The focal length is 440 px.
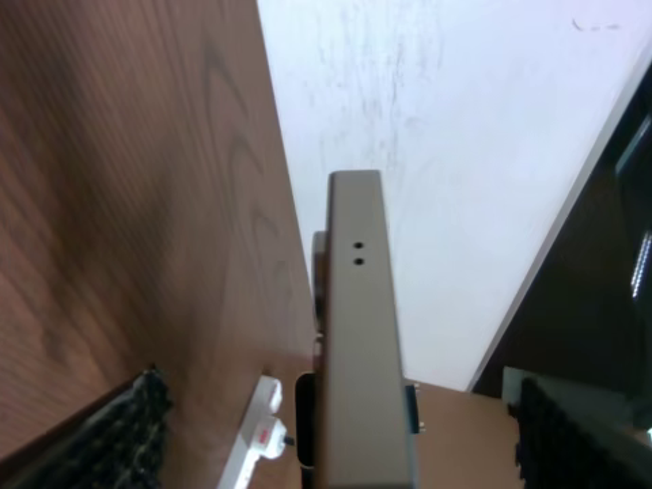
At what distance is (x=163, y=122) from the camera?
0.339 metres

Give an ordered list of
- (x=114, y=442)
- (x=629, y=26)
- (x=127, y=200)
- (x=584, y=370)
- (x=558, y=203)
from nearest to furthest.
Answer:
(x=114, y=442), (x=127, y=200), (x=629, y=26), (x=558, y=203), (x=584, y=370)

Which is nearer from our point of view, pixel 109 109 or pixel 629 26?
pixel 109 109

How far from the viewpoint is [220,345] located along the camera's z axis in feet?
1.729

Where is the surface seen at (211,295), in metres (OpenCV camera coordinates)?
(-0.121, 0.054, 0.476)

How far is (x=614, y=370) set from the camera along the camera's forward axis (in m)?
0.827

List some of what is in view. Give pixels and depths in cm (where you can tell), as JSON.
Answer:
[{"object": "power strip", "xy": [262, 428], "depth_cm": 60.2}, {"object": "phone", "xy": [363, 326]}]

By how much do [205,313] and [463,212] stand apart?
0.345 metres

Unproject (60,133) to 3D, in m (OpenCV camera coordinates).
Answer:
(-0.147, -0.062, 0.253)

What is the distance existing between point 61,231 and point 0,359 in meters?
0.076

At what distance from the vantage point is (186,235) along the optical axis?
0.403 metres

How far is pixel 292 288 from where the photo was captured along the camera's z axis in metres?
0.764

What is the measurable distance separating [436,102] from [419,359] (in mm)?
650

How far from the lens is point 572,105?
415 millimetres

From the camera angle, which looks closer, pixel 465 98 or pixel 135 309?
pixel 135 309

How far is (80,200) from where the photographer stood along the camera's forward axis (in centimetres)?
27.8

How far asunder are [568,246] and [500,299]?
160 mm

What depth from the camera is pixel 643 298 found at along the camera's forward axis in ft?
2.196
